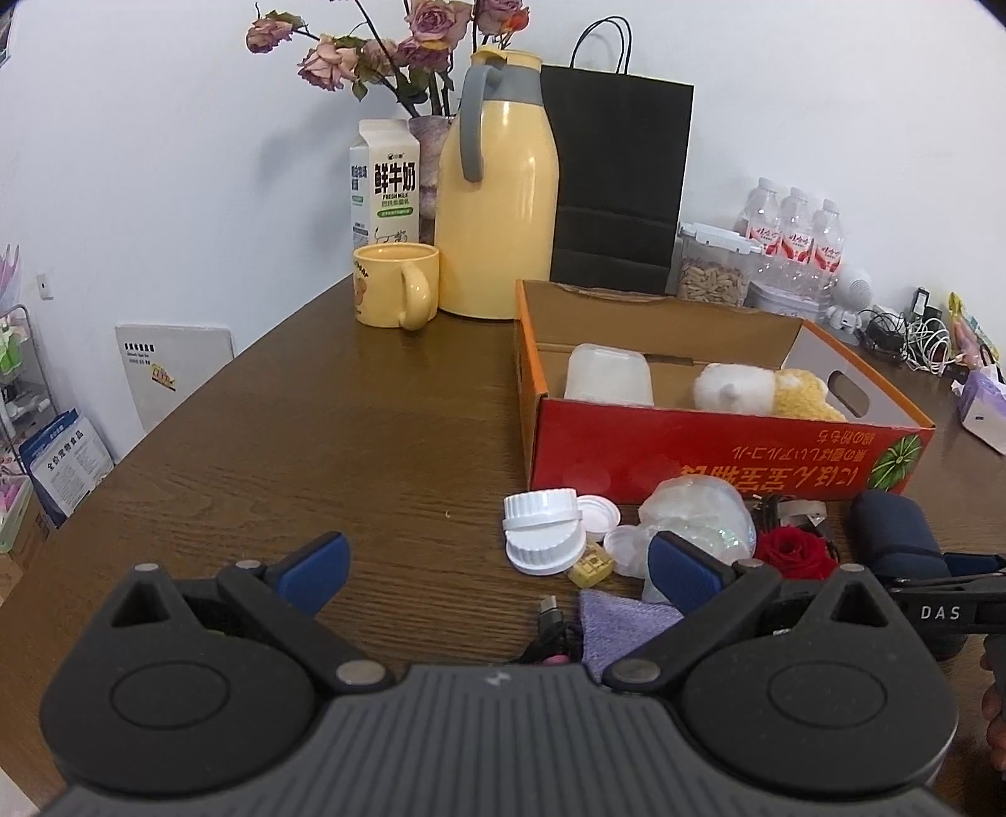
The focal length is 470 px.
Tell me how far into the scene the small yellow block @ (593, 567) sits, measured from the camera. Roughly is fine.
22 cm
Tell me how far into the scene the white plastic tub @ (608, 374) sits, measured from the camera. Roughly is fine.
33 cm
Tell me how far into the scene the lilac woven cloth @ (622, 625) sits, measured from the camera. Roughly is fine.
20 cm
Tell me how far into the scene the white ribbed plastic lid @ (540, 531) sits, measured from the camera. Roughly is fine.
22 cm
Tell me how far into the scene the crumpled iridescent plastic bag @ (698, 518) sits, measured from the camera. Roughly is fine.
19 cm
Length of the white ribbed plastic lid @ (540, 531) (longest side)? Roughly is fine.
4 cm
